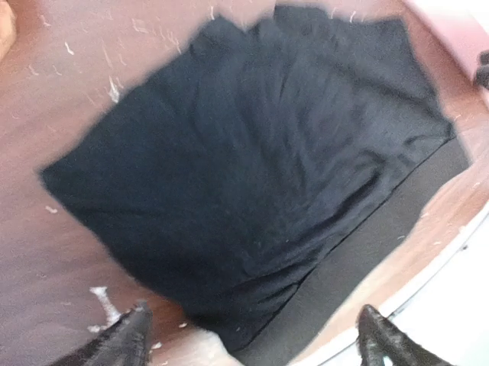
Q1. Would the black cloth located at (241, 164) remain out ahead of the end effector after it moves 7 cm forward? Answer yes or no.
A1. Yes

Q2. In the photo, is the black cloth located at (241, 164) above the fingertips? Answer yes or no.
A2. Yes.

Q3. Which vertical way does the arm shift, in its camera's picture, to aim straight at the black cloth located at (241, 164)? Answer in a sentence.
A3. Camera frame says up.

